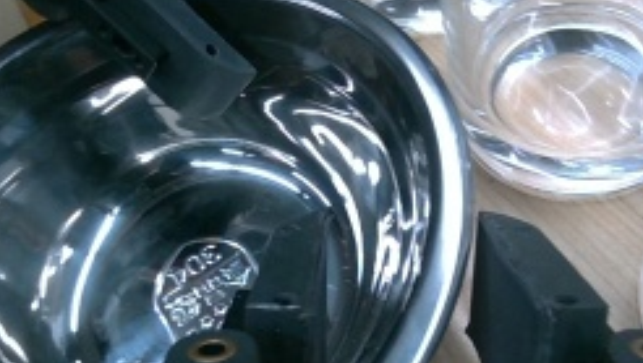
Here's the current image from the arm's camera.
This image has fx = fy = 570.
Q: What is the distance between pixel (270, 293) and pixel (205, 30), measured point to point? Answer in m. Tell me briefly.
A: Close to 0.069 metres.
Q: which is deeper pixel (377, 288) or pixel (24, 9)
Tell me briefly.
A: Pixel (24, 9), it's more distant.
Q: Is pixel (205, 30) less than 0.05 metres away from where the picture was taken? (yes/no)
A: no
Q: Relative to pixel (270, 293), how far back does pixel (53, 97) sit? Answer in m. Tell me briefly.
A: 0.068 metres, approximately.
Q: how far away is pixel (377, 288) from pixel (492, 348)
Answer in m. Tell me briefly.
A: Best guess: 0.023 metres.
